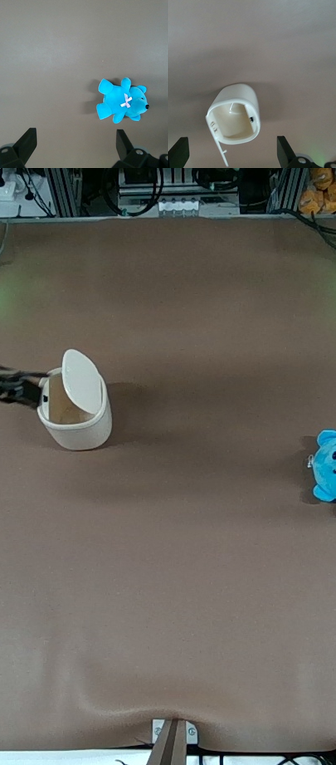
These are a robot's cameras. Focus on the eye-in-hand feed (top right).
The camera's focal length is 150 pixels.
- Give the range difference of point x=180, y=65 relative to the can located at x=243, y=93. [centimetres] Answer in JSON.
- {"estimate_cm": 6.1}
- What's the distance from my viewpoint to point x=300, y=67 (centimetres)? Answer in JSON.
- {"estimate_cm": 45.4}
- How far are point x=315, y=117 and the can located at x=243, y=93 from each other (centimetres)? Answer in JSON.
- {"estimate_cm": 28.2}
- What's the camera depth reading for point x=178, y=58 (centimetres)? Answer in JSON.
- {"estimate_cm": 45.2}
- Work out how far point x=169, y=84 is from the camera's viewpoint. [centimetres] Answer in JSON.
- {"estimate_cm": 48.6}
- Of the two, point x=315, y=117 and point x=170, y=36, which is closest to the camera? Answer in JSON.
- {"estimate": "point x=170, y=36"}
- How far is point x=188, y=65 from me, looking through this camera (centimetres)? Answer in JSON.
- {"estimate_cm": 46.0}
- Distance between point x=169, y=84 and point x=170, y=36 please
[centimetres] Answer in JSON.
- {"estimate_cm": 16.0}
